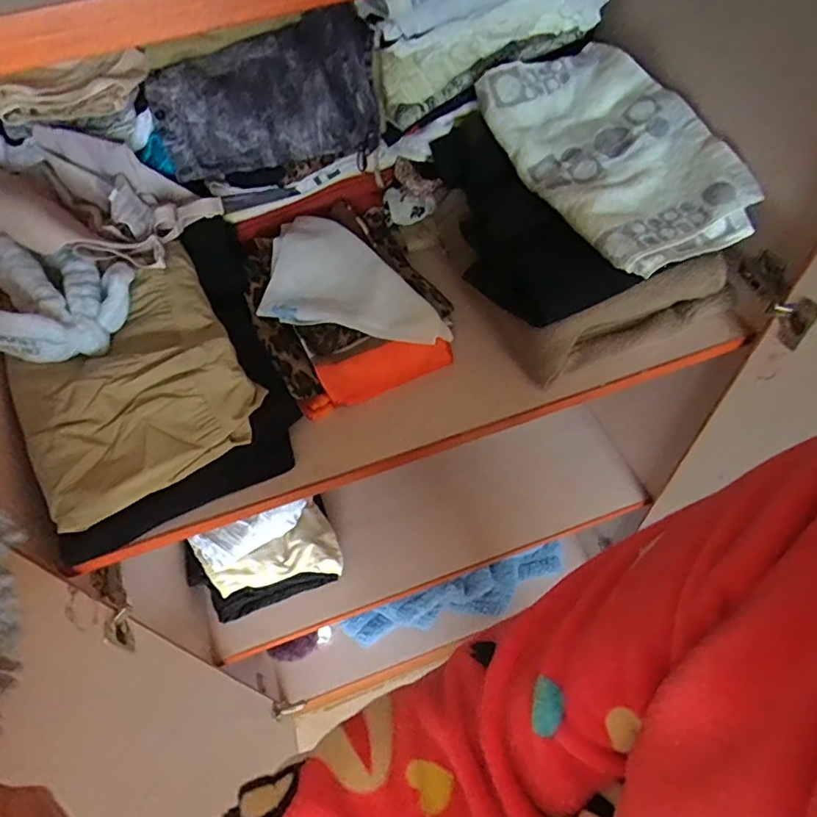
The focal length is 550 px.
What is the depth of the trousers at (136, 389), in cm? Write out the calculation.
Edge pixels: (27, 453), (228, 336)
True size ≈ 24.4 cm
Size in pixels = √((228 - 27)² + (453 - 336)²) = 233 px
Distance = focal length · true size / size in pixels = 550 · 24.4 / 233 = 57.6 cm
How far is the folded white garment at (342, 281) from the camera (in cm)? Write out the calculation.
Edge pixels: (258, 305), (453, 336)
True size ≈ 24.8 cm
Size in pixels = √((453 - 258)² + (336 - 305)²) = 197 px
Distance = focal length · true size / size in pixels = 550 · 24.8 / 197 = 69.2 cm
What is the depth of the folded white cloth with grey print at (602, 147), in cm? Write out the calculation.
Edge pixels: (515, 61), (707, 254)
True size ≈ 31.8 cm
Size in pixels = √((707 - 515)² + (254 - 61)²) = 272 px
Distance = focal length · true size / size in pixels = 550 · 31.8 / 272 = 64.3 cm
